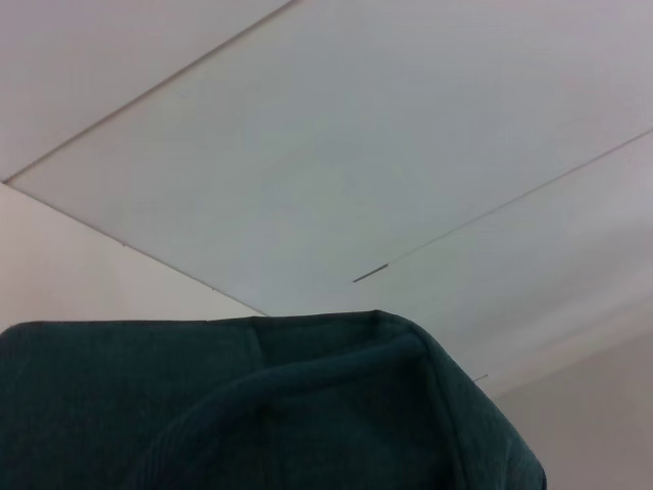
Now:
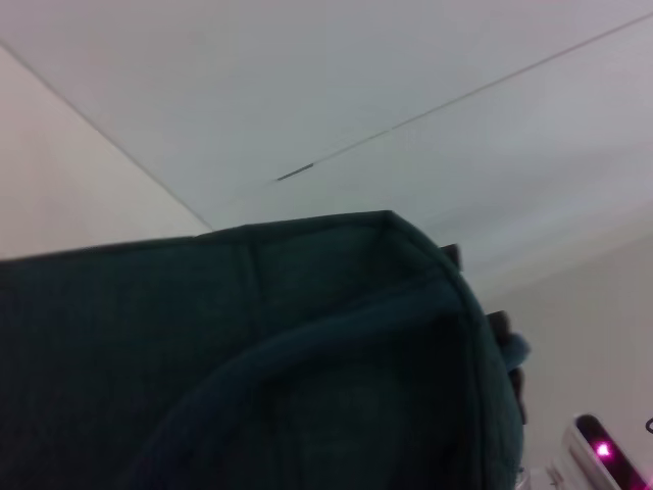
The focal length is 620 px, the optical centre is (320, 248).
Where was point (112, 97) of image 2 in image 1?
[184, 241]
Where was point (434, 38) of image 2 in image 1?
[498, 147]
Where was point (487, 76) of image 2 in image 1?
[562, 168]
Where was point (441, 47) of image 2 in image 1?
[507, 153]
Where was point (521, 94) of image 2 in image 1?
[605, 177]
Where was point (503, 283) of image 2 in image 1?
[614, 337]
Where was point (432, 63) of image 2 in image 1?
[499, 167]
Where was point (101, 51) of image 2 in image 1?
[169, 209]
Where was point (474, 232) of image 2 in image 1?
[573, 298]
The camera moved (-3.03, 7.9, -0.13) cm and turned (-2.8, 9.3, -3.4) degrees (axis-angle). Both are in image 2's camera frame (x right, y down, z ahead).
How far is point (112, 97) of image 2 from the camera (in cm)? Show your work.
In image 1: (184, 241)
Lens distortion: small
With the camera's turn undone = (184, 241) rotated by (2.8, -9.3, 3.4) degrees = (75, 198)
Parallax in y = 198 - 97 = 101 px
Pixels from centre = 198 - 248 = -50 px
Depth = (focal length × move down - pixels from centre × move ahead) / parallax = (620 × 7.9 - (-50) × (-0.13)) / 101 = (4898 - 6.5) / 101 = 4891.5 / 101 = 48.4 cm
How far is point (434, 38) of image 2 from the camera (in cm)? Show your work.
In image 1: (498, 147)
Lens distortion: small
With the camera's turn undone = (498, 147) rotated by (2.8, -9.3, 3.4) degrees = (400, 127)
Parallax in y = 127 - 38 = 89 px
Pixels from centre = 127 - 248 = -121 px
Depth = (focal length × move down - pixels from centre × move ahead) / parallax = (620 × 7.9 - (-121) × (-0.13)) / 89 = (4898 - 15.73) / 89 = 4882.27 / 89 = 54.9 cm
